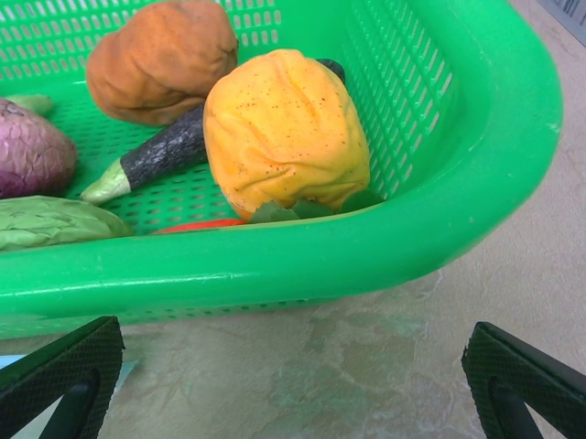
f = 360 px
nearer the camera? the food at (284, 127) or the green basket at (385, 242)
the green basket
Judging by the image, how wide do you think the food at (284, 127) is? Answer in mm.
65mm
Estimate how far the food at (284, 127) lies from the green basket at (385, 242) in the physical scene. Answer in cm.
7.5cm
